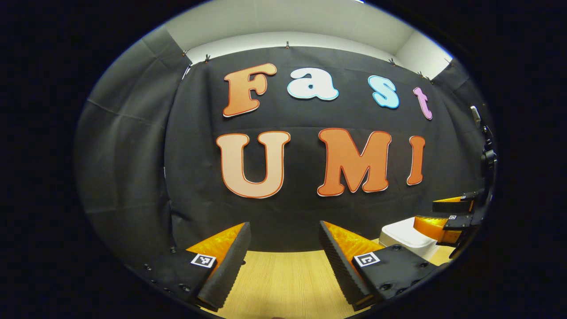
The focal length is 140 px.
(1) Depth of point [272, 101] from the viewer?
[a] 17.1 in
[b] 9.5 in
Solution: a
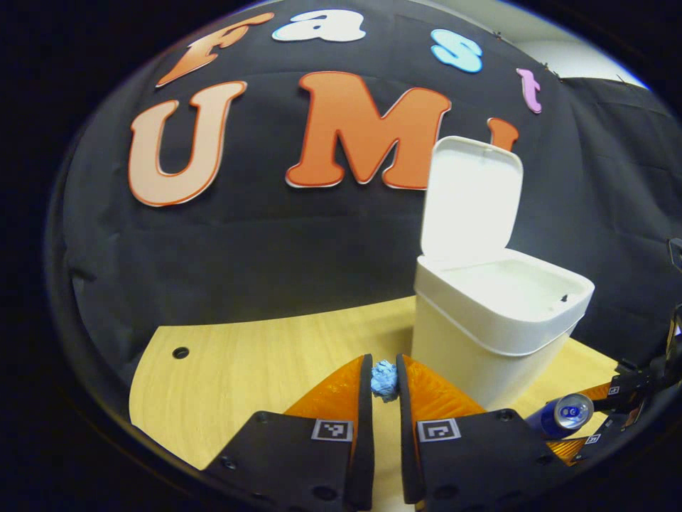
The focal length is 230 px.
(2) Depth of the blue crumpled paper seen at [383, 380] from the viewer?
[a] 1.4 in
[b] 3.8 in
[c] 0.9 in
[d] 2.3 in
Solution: b
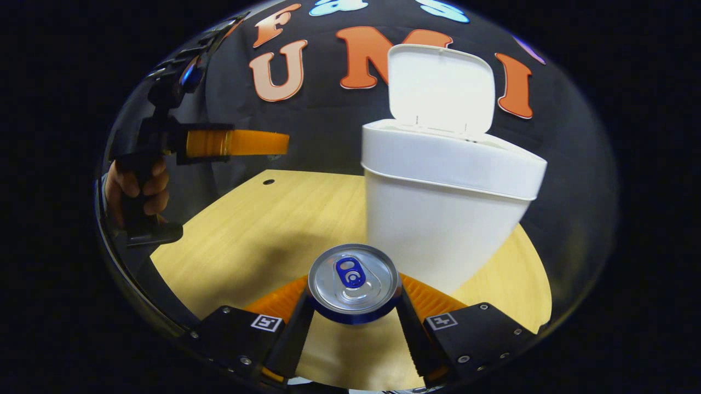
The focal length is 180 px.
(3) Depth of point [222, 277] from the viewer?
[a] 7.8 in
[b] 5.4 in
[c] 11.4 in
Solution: c
